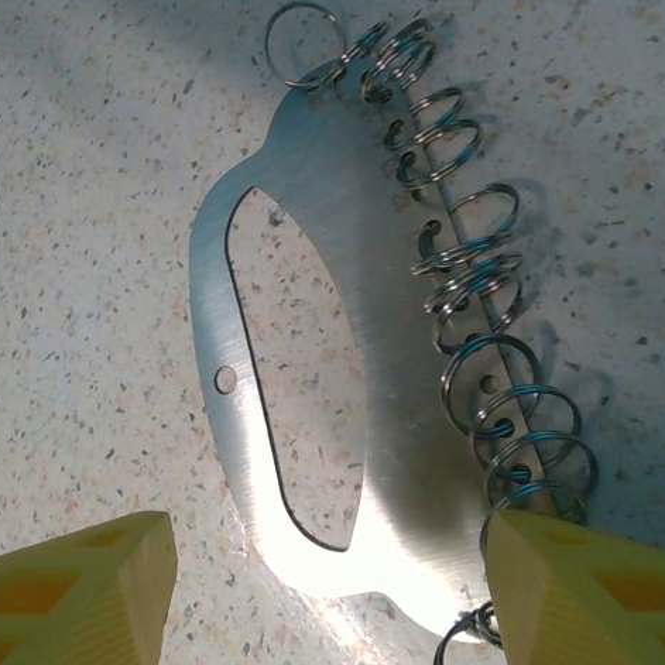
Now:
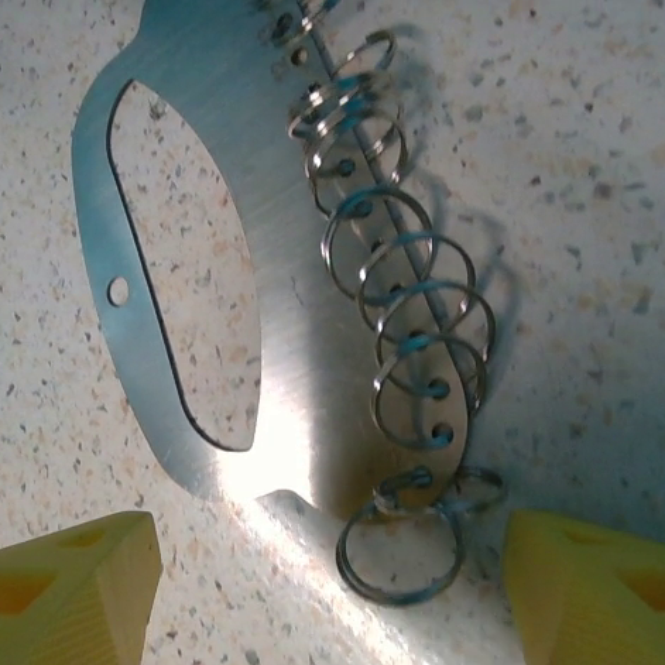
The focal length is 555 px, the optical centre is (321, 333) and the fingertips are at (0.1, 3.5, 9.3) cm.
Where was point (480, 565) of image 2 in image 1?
out of view
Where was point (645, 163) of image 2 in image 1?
out of view
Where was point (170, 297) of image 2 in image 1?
[276, 393]
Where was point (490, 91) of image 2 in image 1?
[603, 251]
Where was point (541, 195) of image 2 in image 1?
[647, 355]
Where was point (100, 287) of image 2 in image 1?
[208, 373]
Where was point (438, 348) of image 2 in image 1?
[543, 492]
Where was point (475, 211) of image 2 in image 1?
[582, 360]
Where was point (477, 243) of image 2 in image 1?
[583, 391]
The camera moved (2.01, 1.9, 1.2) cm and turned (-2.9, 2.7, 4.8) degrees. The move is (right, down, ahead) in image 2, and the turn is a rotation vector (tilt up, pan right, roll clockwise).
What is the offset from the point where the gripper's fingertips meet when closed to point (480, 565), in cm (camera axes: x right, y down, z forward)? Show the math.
In image 1: out of view, so can't triangulate
Estimated depth: about 10.3 cm
Right of the camera = (x - centre x) * depth / focal length = (480 - 321) * 10.3 / 555 = 3.0 cm
Down from the camera = (y - centre y) * depth / focal length = (565 - 333) * 10.3 / 555 = 4.3 cm
Offset = (right, down, depth) - fingertips = (3.0, 4.3, 10.3) - (0.1, 3.5, 9.3) = (2.9, 0.8, 1.0) cm
Is that point where the fingertips would close? maybe
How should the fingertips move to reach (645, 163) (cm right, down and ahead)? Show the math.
In image 1: out of view, so can't triangulate
Estimated depth: about 9.5 cm
Right of the camera = (x - centre x) * depth / focal length = (645 - 321) * 9.5 / 555 = 5.5 cm
Down from the camera = (y - centre y) * depth / focal length = (163 - 333) * 9.5 / 555 = -2.9 cm
Offset = (right, down, depth) - fingertips = (5.5, -2.9, 9.5) - (0.1, 3.5, 9.3) = (5.4, -6.4, 0.2) cm
Is that point where the fingertips would close? no
